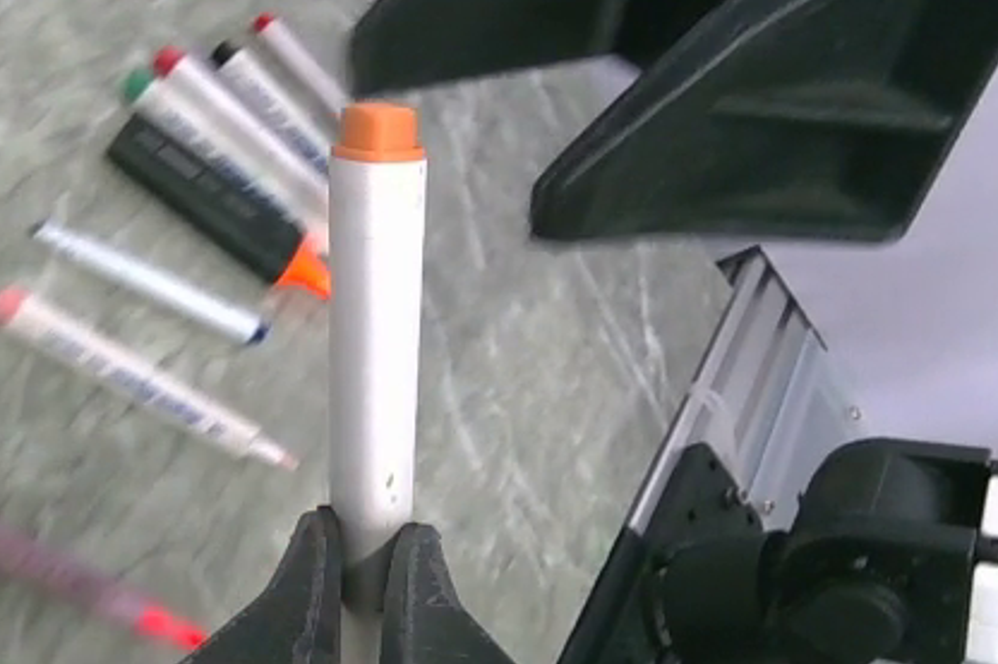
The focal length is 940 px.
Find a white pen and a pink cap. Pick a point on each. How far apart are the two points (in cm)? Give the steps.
White pen: at (73, 245), depth ≈ 30.3 cm
Pink cap: at (8, 303), depth ≈ 27.9 cm
Difference in the image plane ≈ 2.4 cm
Depth difference = 30.3 - 27.9 = 2.4 cm
Total distance = √(difference in the image plane² + depth difference²) = √(2.4² + 2.4²) = 3.4 cm
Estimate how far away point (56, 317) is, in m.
0.285
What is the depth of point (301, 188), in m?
0.361
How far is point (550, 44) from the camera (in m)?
0.216
